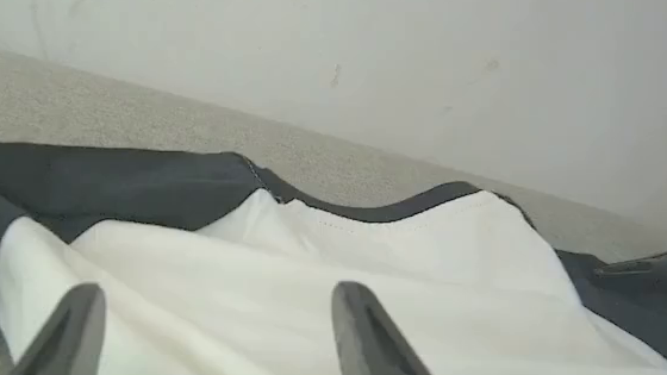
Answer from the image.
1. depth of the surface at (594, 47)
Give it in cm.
The depth is 53.8 centimetres.
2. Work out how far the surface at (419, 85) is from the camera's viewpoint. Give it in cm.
The camera is 54.6 centimetres from the surface at (419, 85).
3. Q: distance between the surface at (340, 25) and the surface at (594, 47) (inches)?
It comes to 8.5 inches.
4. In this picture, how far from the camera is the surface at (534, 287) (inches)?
10.3 inches.
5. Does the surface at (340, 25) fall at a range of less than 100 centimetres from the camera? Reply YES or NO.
YES
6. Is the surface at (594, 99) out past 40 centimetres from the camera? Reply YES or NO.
YES
